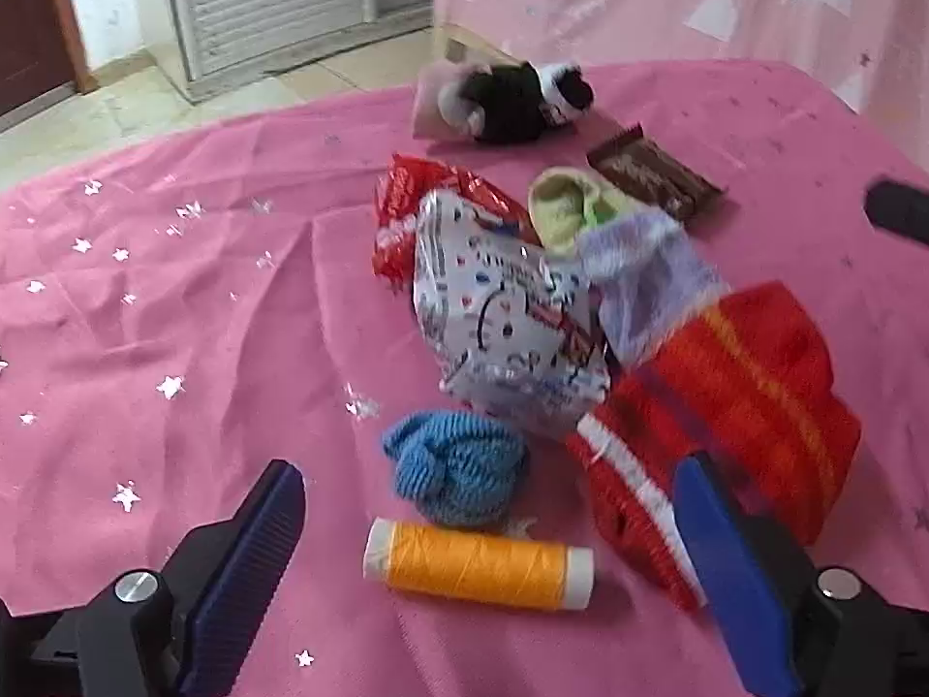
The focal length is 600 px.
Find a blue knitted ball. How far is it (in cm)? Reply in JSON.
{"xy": [456, 460], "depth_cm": 14.8}
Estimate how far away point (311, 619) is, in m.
0.139
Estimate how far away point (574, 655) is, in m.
0.135
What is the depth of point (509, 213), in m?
0.226
